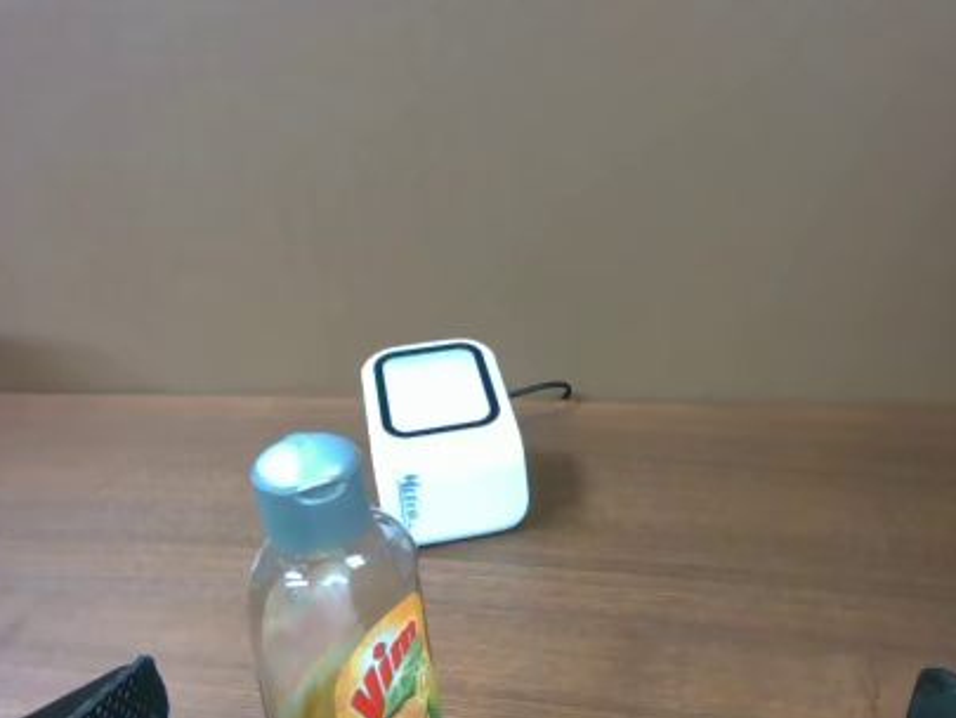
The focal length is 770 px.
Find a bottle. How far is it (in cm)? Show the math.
Location: (336, 591)
Edges: (257, 660), (426, 630)
Size in the image = √((426 - 257)² + (660 - 630)²) = 172 px
Physical size ≈ 5.3 cm
Distance from the camera = focal length × physical size / size in the image = 770 × 5.3 / 172 = 23.7 cm
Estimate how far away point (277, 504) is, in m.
0.215
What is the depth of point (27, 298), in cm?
71.1
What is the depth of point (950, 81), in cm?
49.2
